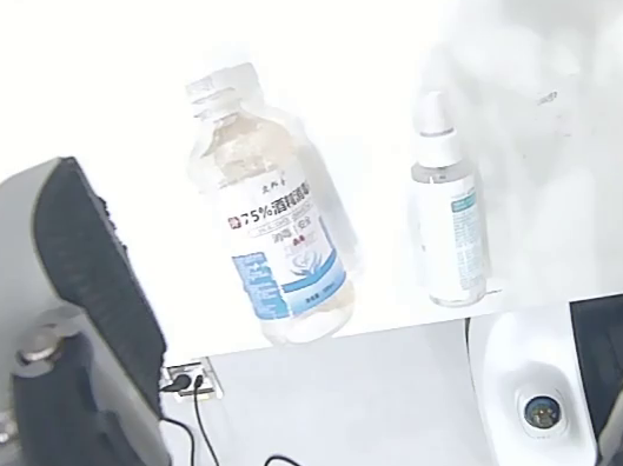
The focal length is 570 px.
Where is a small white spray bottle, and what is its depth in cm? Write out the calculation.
Position in the image: (450, 222)
Edges: (434, 90), (460, 305)
Size in the image = sqrt((460 - 434)^2 + (305 - 90)^2) = 217 px
Real size ≈ 13.8 cm
Depth = focal length * real size / size in the image = 570 * 13.8 / 217 = 36.2 cm
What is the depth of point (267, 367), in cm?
119.9
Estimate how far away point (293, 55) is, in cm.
36.0
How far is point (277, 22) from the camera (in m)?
0.353
